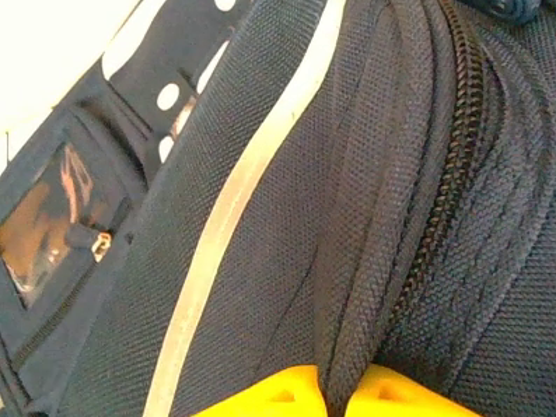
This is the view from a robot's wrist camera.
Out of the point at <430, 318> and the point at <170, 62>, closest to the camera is the point at <430, 318>.
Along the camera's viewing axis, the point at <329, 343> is 3.4 inches out.
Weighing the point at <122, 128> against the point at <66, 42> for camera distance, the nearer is the point at <122, 128>.
